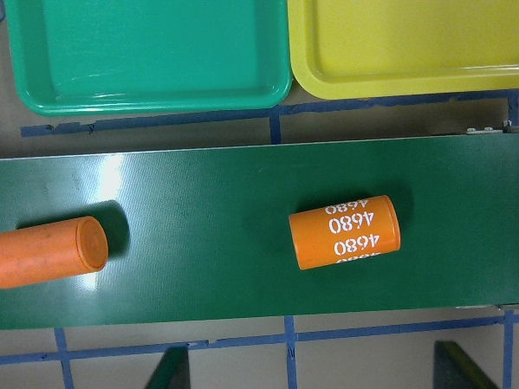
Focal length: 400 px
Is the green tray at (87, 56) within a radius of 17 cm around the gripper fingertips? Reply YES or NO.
NO

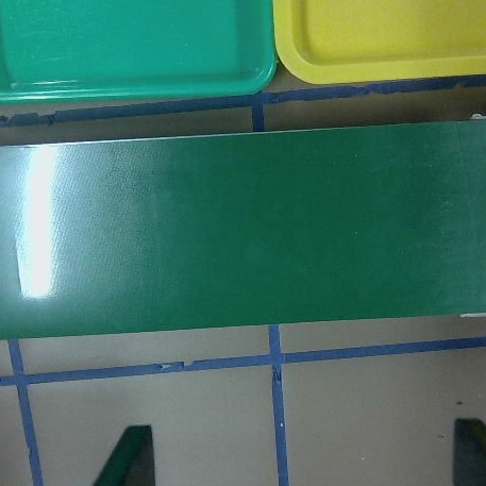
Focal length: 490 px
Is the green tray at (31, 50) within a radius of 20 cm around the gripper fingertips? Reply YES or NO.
NO

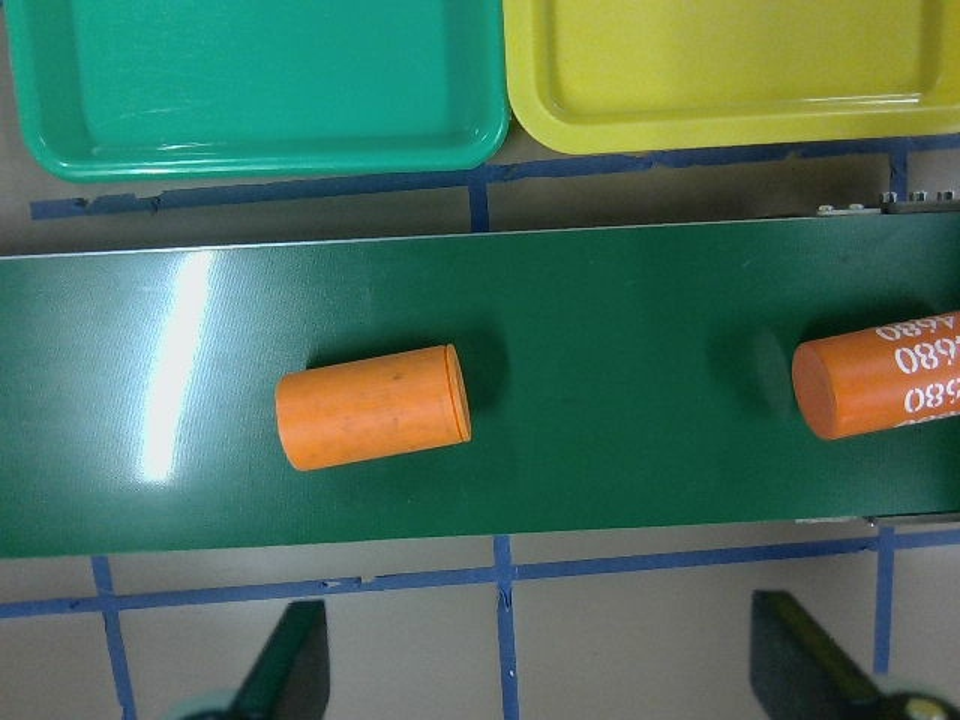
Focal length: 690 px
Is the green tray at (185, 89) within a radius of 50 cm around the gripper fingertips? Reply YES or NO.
YES

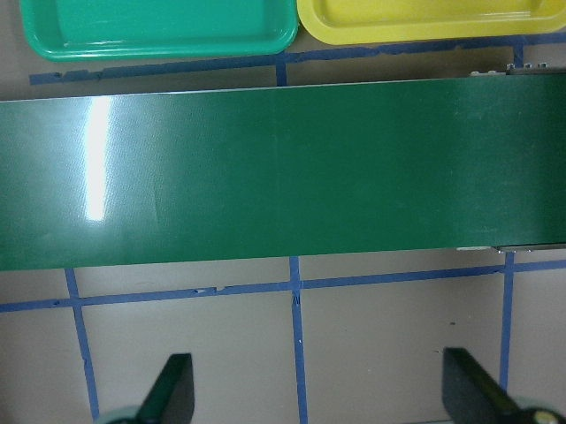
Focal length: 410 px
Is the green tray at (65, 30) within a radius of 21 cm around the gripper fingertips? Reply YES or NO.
NO

